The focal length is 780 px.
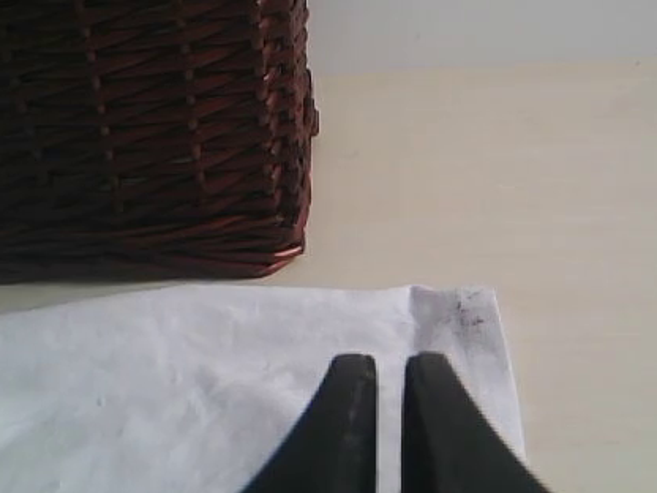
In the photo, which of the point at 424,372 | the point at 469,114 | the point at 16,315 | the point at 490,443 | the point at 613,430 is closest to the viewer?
the point at 490,443

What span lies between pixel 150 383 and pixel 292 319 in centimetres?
7.9

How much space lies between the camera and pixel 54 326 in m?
0.42

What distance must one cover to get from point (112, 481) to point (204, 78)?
0.625ft

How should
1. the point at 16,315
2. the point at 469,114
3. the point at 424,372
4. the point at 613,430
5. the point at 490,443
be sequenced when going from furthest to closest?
the point at 469,114
the point at 16,315
the point at 613,430
the point at 424,372
the point at 490,443

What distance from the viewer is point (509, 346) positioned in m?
0.40

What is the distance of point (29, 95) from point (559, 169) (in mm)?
343

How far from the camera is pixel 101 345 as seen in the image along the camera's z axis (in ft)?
1.36

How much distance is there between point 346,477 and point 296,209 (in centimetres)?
37.0

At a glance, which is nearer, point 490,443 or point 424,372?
point 490,443

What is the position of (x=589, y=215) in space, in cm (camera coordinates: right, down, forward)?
(16.7, -1.9, 48.9)

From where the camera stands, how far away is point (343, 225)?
0.50m

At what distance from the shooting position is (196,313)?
0.43 metres

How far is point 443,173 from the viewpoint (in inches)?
21.44

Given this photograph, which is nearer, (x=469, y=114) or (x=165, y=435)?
(x=165, y=435)

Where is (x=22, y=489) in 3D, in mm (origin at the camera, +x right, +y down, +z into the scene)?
(-125, 99, 342)

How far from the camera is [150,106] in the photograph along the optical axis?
0.40 m

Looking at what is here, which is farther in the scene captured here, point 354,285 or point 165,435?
point 354,285

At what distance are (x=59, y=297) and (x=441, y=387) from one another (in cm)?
38.8

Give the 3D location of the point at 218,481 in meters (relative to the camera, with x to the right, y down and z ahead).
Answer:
(-0.045, 0.098, 0.339)

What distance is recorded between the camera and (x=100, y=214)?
17.47 inches

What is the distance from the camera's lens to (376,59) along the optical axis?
69.3 centimetres

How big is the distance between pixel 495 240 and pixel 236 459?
0.21 meters
